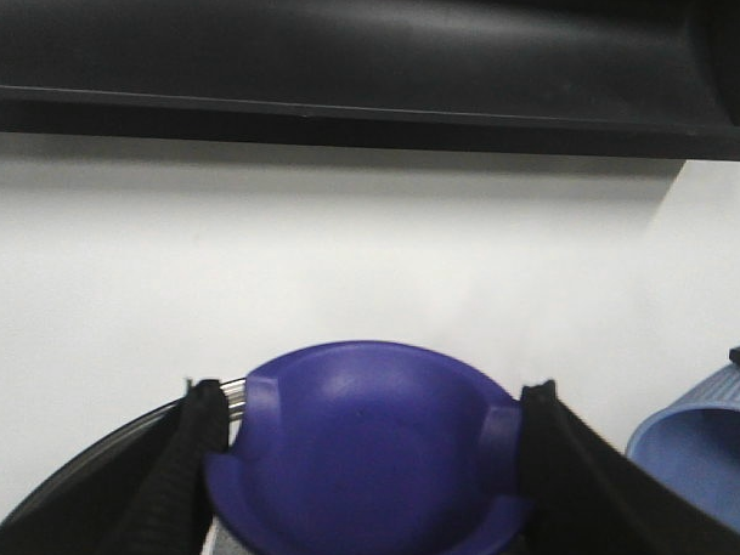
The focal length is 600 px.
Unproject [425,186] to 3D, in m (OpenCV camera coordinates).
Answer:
(0.039, -0.064, 0.418)

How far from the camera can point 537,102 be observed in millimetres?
360

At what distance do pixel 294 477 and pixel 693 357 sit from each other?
51.9 centimetres

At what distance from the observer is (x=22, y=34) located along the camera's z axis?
0.30m

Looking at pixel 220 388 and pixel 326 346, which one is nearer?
pixel 220 388

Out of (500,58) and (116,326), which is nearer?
(500,58)

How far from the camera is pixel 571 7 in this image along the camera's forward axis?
1.220ft

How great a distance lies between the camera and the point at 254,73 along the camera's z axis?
1.058ft

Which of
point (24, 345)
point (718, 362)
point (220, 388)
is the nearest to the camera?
point (220, 388)

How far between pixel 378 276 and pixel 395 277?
1.3 cm

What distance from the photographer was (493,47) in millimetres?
359

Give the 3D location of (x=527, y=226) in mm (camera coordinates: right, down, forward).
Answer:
(119, -38, 449)

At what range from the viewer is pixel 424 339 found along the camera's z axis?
463mm

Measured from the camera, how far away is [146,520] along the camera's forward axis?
76 mm

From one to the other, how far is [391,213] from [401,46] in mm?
116

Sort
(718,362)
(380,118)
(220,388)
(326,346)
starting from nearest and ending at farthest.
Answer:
(220,388) < (326,346) < (380,118) < (718,362)

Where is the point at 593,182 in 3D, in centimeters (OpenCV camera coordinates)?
(16.8, -7.1, 44.9)

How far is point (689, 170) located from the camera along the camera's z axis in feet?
1.53

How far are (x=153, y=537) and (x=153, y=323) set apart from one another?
1.138ft

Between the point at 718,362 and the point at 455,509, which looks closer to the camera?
the point at 455,509

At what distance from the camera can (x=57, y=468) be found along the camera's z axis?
43.2 cm

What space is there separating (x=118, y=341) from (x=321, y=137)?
20.2 centimetres

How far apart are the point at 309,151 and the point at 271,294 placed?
10.3 centimetres
